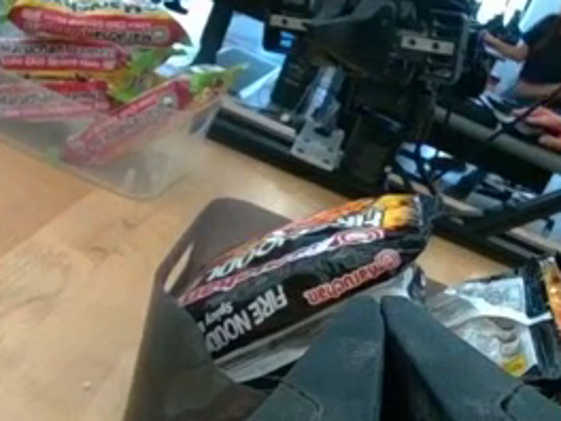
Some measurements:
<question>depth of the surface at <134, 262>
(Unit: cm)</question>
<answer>46.2 cm</answer>
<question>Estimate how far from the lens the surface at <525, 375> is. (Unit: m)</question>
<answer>0.283 m</answer>
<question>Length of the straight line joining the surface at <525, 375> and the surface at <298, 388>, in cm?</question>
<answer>23.8 cm</answer>
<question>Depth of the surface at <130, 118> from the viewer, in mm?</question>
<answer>529 mm</answer>
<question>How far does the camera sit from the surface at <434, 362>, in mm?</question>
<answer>80 mm</answer>
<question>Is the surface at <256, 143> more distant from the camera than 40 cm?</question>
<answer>yes</answer>
